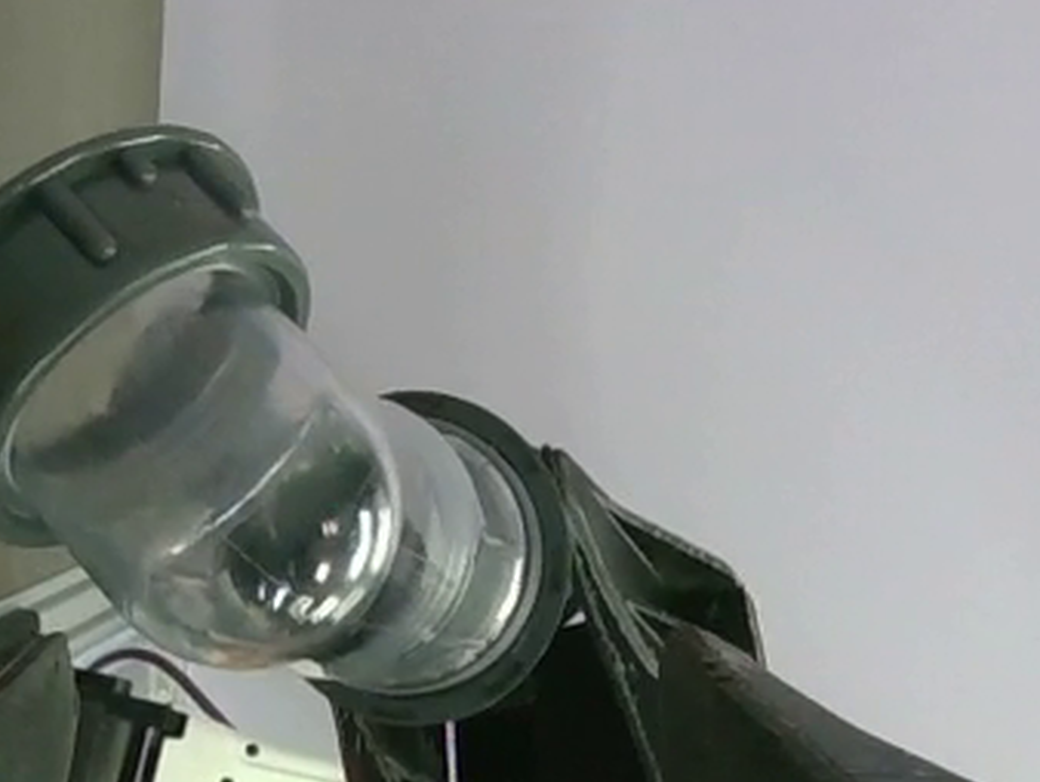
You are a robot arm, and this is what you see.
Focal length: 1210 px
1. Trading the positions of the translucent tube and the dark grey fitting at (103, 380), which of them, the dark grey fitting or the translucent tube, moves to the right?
the dark grey fitting
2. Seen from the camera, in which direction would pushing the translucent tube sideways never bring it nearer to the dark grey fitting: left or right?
right
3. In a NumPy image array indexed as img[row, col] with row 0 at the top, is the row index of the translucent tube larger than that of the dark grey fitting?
yes
